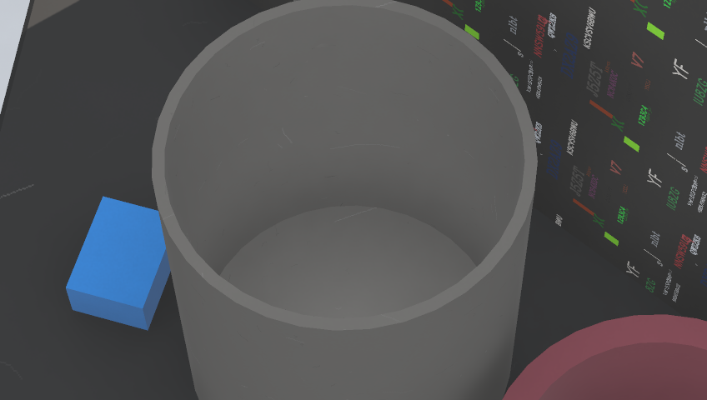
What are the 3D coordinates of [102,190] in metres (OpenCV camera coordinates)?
(-0.074, -0.003, 0.601)

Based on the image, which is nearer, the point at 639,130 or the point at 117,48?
the point at 639,130

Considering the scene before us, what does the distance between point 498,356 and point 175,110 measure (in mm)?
106

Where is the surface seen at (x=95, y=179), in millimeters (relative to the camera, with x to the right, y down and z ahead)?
(-76, -6, 603)

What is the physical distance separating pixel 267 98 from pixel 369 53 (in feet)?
0.10

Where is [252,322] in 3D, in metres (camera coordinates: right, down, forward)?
(-0.023, 0.028, 0.469)

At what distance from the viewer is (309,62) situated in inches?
20.59

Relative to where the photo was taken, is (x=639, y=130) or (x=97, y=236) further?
(x=97, y=236)

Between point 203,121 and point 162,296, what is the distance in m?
0.09

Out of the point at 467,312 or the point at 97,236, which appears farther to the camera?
the point at 97,236

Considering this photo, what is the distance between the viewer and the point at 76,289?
57.0 centimetres

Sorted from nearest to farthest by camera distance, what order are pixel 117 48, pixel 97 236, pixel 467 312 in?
pixel 467 312
pixel 97 236
pixel 117 48

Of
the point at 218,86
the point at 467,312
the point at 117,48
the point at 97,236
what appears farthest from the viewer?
the point at 117,48

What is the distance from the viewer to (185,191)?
519 mm

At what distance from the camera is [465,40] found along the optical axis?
19.55 inches

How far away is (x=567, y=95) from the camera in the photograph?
0.53m

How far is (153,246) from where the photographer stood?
576 mm

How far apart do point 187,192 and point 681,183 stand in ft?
0.41

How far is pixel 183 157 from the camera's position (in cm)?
50.8

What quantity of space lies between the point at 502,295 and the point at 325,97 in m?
0.08

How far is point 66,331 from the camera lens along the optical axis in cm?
57.9

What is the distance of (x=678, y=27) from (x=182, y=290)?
13.3cm

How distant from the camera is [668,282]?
0.57m
